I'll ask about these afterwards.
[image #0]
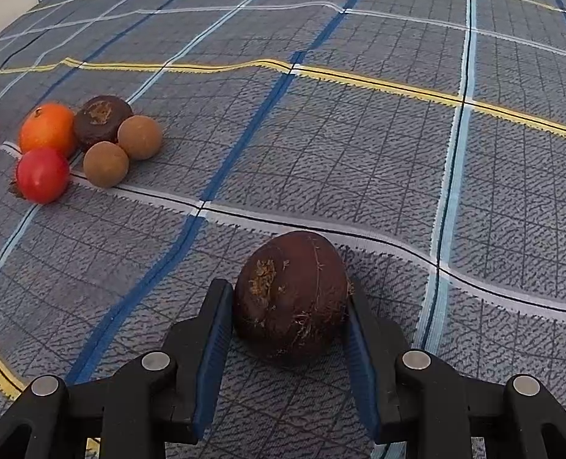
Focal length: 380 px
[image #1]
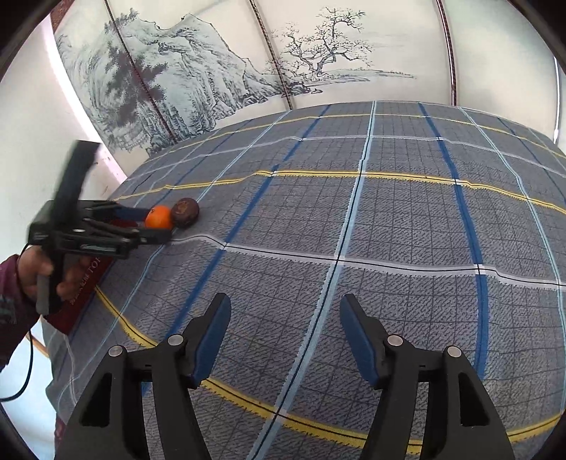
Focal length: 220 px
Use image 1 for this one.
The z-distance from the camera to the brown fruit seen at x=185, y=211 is 23 centimetres.
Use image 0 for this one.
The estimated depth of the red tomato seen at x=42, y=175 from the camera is 17 centimetres.
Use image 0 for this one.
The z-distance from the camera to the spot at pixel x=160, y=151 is 19 centimetres.
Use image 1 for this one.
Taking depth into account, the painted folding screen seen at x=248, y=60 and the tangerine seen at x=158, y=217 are 56 centimetres apart.
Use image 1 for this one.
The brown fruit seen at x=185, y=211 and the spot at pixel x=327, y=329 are 20 centimetres apart.
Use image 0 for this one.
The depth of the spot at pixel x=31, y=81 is 29 centimetres.
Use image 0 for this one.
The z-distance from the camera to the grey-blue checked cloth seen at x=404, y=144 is 17 centimetres.
